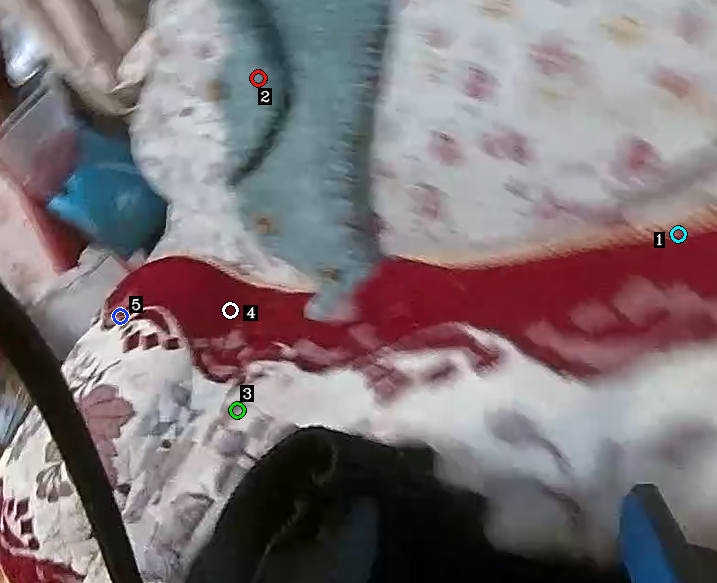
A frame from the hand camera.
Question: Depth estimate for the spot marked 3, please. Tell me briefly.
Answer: I'd estimate 50.3 centimetres.

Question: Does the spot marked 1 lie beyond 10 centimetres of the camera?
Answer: Yes

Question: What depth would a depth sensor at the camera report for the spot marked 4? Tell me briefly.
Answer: I'd say 71.4 centimetres.

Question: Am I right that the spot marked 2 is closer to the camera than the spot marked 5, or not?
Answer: Yes

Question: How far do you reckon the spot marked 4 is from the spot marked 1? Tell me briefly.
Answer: That's roughly 55.1 centimetres.

